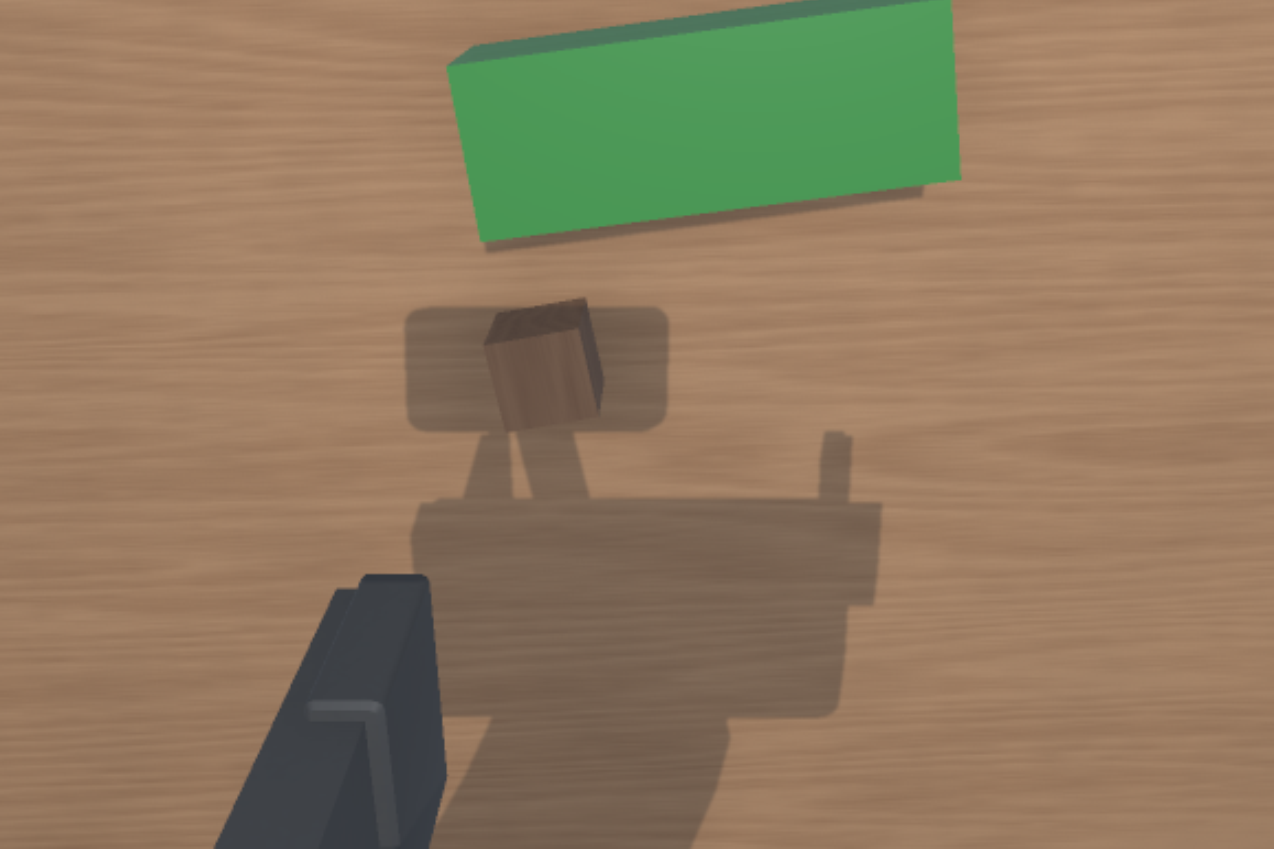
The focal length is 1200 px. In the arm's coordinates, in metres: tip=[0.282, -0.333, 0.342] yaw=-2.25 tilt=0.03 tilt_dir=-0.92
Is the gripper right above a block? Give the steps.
Block: at (709, 113)
Where the gripper would land: (753, 126)
Error right in the image: about -0.013 m
Error up in the image: about 0.004 m
Image right, in the arm's axes = (cos(yaw), sin(yaw)) = (cos(-2.25), sin(-2.25)) = (-0.628, -0.778)
Image up, in the arm's axes = (-sin(yaw), cos(yaw)) = (0.778, -0.628)
Move = error right * image right + error up * image up = -0.013 * (-0.628, -0.778) + 0.004 * (0.778, -0.628) = (0.011, 0.008) m
Goal = tip + move = (0.282, -0.333) + (0.011, 0.008) = (0.293, -0.325) m
Length of the move = sqrt(0.011^2 + 0.008^2) = 0.014 m
Lined up (within 0.02 m)? 0.014 < 0.02, so yes
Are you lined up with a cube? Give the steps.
Cube: at (544, 366)
Where the gripper would land: (753, 126)
Error right in the image: about -0.069 m
Error up in the image: about -0.085 m
Image right, in the arm's axes = (cos(yaw), sin(yaw)) = (cos(-2.25), sin(-2.25)) = (-0.628, -0.778)
Image up, in the arm's axes = (-sin(yaw), cos(yaw)) = (0.778, -0.628)
Move = error right * image right + error up * image up = -0.069 * (-0.628, -0.778) + (-0.085) * (0.778, -0.628) = (-0.023, 0.107) m
Goal = tip + move = (0.282, -0.333) + (-0.023, 0.107) = (0.259, -0.226) m
Length of the move = sqrt((-0.023)^2 + 0.107^2) = 0.109 m
Lined up (within 0.02 m)? 0.109 >= 0.02, so no
